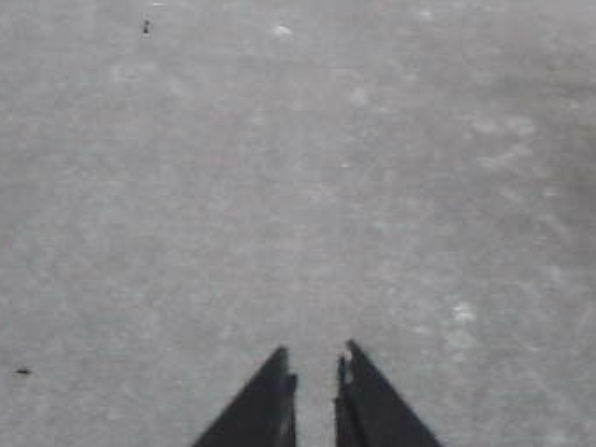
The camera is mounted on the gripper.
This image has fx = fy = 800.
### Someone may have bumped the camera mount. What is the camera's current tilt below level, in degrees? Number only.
38

